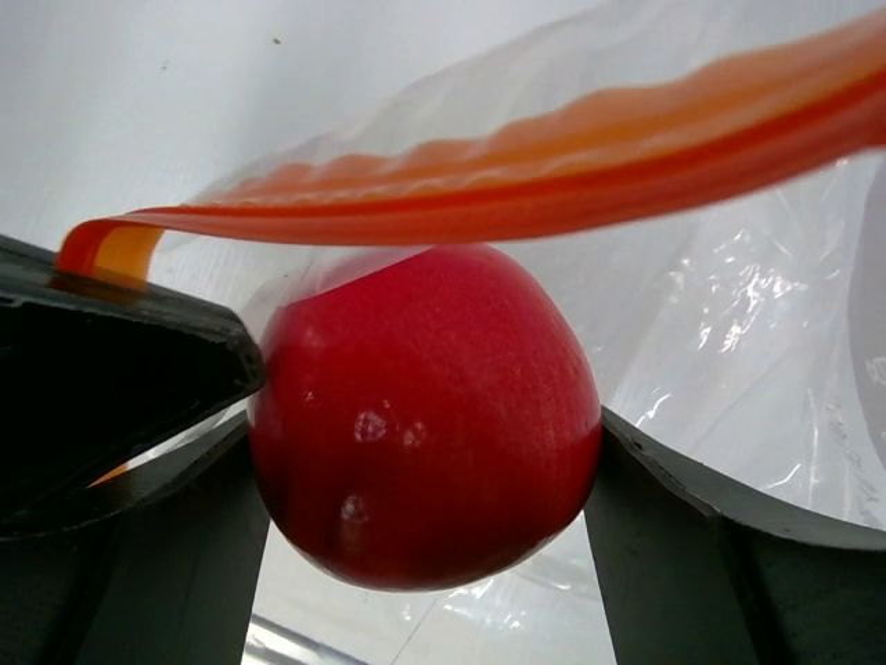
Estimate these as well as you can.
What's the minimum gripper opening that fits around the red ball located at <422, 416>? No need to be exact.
7 centimetres.
